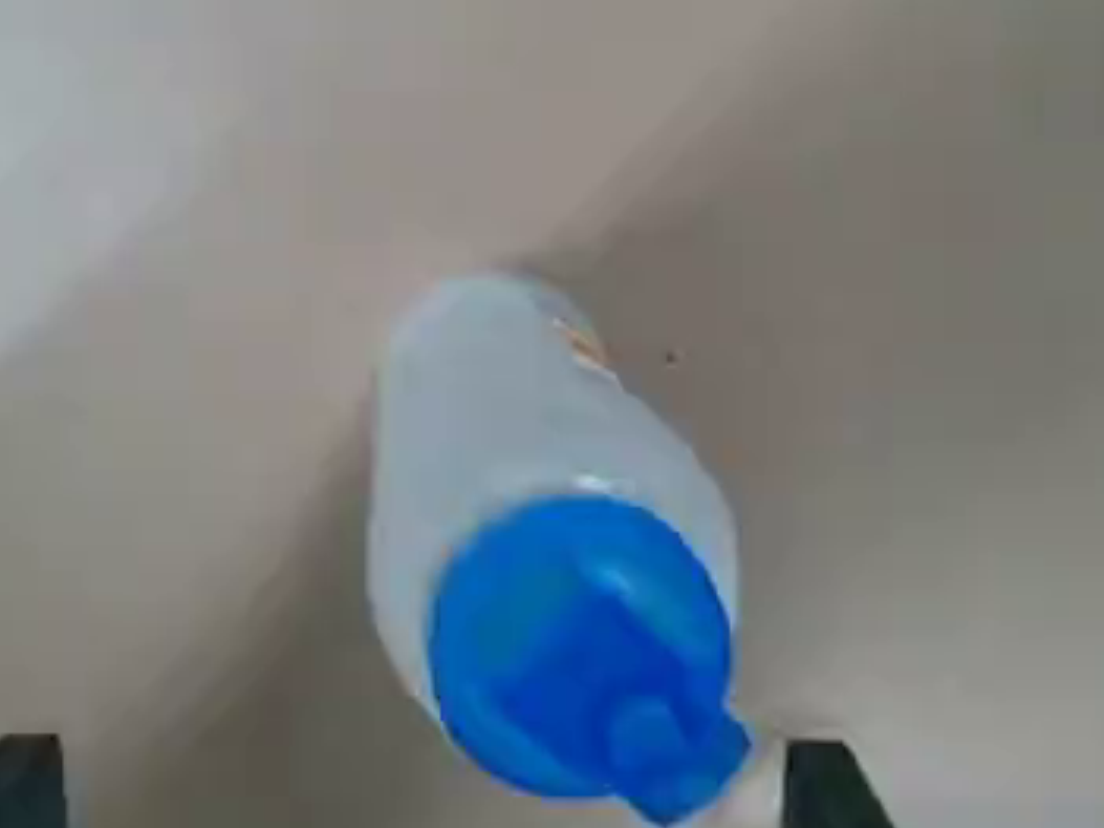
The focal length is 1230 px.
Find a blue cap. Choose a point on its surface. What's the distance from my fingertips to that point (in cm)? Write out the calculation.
Where the fingertips would meet: at (431, 757), depth ≈ 15.6 cm
Blue cap: at (577, 624), depth ≈ 23.9 cm
Ahead = object depth − fingertip depth = 23.9 − 15.6 = 8.3 cm
Right of the fingertips ≈ 2.4 cm
Down from the fingertips ≈ 0.1 cm
Total distance = √(ahead² + right² + down²) = √(8.3² + 2.4² + 0.1²) = 8.6 cm
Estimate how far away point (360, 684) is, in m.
0.50
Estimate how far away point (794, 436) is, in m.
0.50
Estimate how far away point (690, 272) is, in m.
0.48
